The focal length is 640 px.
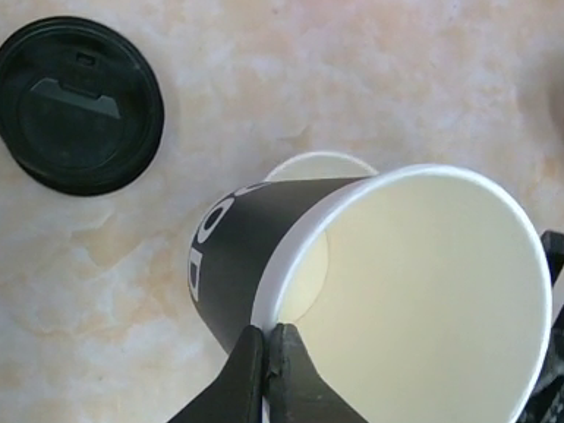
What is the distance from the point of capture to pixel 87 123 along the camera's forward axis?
1.177ft

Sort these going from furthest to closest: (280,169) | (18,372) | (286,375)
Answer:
(280,169)
(18,372)
(286,375)

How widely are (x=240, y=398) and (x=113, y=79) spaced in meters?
0.303

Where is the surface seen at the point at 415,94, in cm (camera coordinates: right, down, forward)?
(10.0, -8.7, 48.4)

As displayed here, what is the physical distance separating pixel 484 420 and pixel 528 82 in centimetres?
40.8

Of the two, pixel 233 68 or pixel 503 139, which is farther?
pixel 503 139

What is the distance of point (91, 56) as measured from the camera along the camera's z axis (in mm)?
362

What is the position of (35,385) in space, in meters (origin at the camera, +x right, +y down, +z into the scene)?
(-0.143, 0.101, 0.357)

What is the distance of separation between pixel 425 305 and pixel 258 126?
259 millimetres

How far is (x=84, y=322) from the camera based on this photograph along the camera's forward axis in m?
0.373

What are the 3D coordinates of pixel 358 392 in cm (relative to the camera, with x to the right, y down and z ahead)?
(2.4, 5.8, 20.0)

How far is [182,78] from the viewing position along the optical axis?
42.3 cm

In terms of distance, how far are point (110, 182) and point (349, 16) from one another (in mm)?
227

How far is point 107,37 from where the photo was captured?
0.360m

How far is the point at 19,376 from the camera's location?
13.96 inches

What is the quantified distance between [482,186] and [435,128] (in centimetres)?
33.3

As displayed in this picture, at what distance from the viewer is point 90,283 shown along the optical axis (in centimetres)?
37.8

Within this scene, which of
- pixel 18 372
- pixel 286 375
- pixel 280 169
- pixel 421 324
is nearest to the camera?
pixel 286 375

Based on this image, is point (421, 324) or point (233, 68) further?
point (233, 68)

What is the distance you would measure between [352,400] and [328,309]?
1.40 inches

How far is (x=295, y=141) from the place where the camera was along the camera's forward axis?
0.443m

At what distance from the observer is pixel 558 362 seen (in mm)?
239
